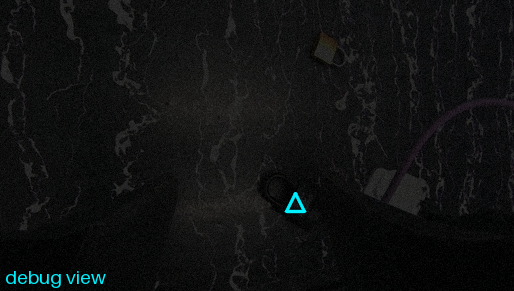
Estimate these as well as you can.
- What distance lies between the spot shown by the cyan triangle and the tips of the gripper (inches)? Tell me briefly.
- Estimated at 8 inches.
